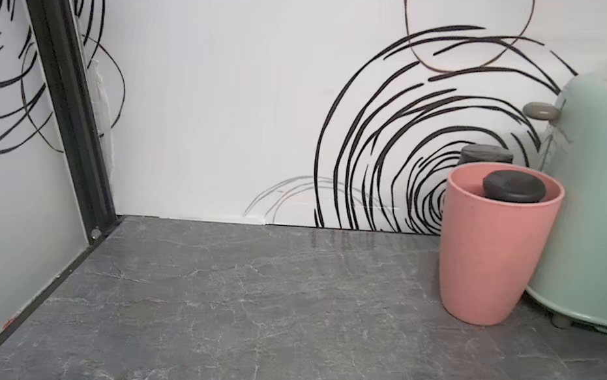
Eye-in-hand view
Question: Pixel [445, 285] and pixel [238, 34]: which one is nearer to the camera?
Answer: Pixel [445, 285].

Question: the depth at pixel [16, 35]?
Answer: ~44.0 centimetres.

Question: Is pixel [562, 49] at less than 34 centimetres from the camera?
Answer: No.

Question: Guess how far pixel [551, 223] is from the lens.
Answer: ~30.9 centimetres.

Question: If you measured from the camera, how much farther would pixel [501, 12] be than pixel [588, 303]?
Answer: ~14.2 centimetres.

